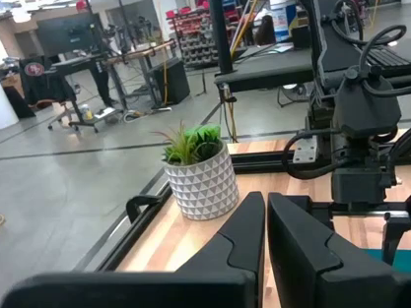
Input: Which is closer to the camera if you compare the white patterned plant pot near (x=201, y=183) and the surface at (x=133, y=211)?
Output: white patterned plant pot near (x=201, y=183)
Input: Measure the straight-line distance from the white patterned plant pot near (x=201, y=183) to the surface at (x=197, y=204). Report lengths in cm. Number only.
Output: 4.7
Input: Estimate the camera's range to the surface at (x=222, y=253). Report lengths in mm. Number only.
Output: 65
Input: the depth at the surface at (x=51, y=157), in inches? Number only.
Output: 146.5
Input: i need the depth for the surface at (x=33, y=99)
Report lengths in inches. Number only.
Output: 154.0
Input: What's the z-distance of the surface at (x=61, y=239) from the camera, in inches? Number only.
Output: 85.2
